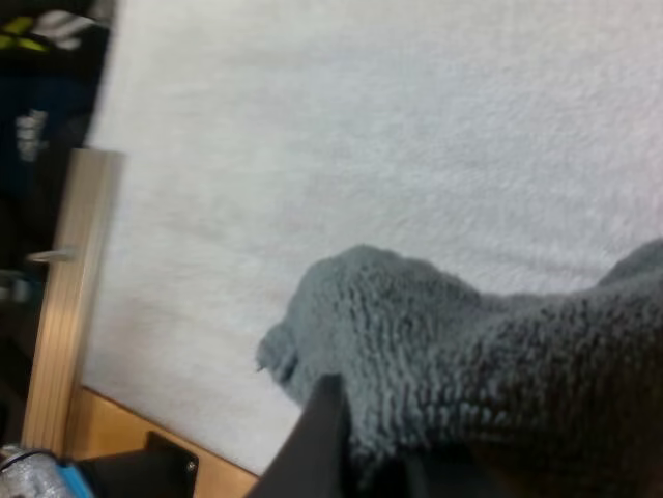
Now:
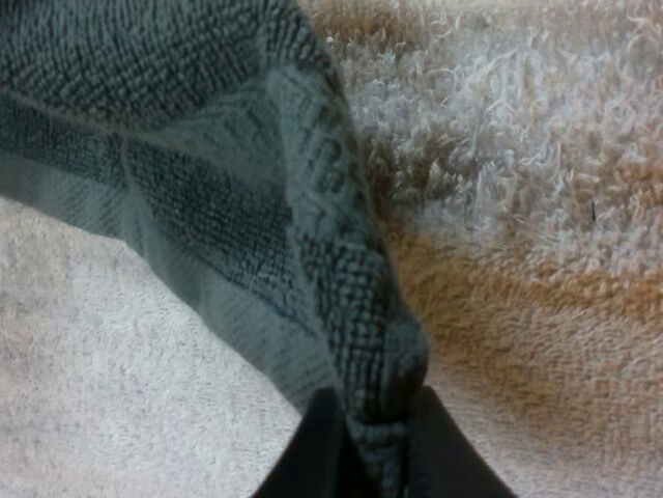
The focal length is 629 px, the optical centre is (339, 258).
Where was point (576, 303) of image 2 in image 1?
out of view
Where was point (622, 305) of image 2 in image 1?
out of view
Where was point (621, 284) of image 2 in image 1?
out of view
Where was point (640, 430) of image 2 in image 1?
out of view
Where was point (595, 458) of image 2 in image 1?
out of view
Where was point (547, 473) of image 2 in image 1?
out of view
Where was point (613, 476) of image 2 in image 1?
out of view
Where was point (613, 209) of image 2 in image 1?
out of view
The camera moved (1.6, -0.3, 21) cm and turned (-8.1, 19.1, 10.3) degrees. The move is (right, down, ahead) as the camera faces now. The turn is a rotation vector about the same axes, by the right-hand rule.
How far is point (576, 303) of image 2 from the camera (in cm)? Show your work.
Match in image 1: out of view, so can't triangulate
Depth: about 18.0 cm
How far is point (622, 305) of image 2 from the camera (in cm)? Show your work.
Match in image 1: out of view, so can't triangulate
Depth: about 17.6 cm
